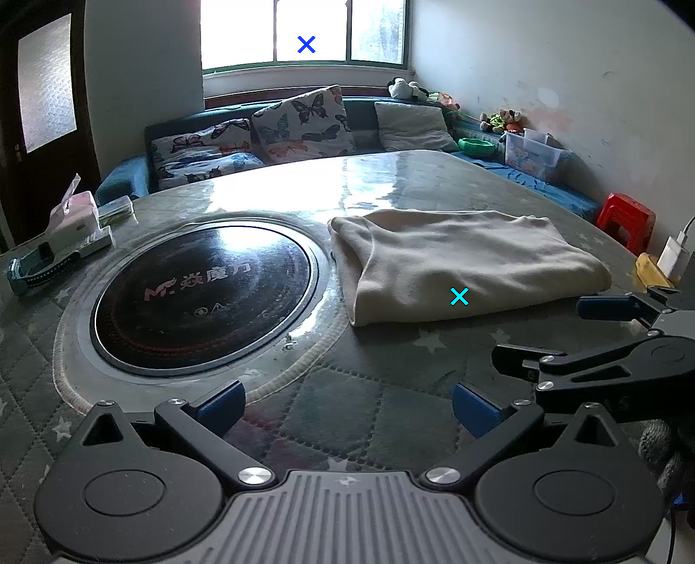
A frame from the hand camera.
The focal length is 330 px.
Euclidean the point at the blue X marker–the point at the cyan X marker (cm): 309.9
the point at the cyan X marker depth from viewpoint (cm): 24.3
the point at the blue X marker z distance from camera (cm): 220.0
